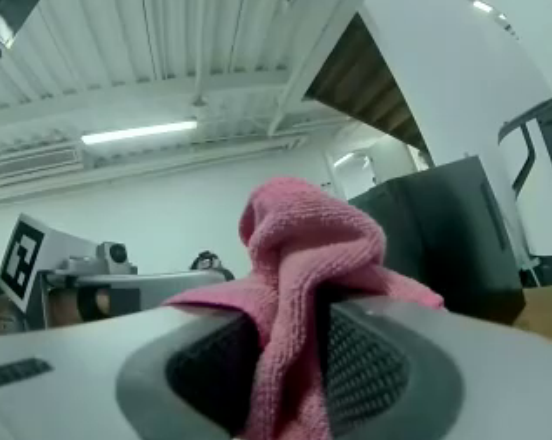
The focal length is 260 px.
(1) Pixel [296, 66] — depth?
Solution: It's roughly 234.9 cm from the lens.
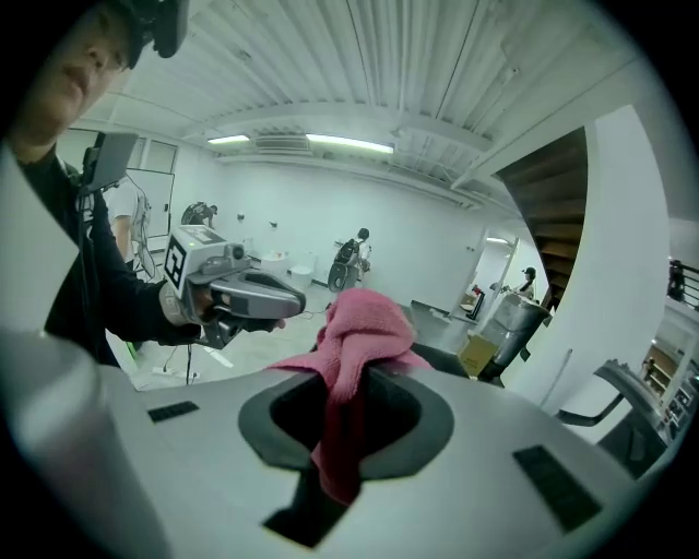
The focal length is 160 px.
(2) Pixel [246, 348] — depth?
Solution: It's roughly 161.3 cm from the lens.
